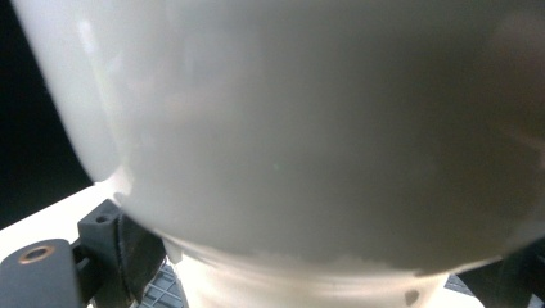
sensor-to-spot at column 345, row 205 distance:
5.1 centimetres
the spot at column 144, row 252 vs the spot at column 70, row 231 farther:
The spot at column 70, row 231
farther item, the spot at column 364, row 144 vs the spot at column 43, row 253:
The spot at column 43, row 253
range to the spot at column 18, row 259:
6.5 centimetres
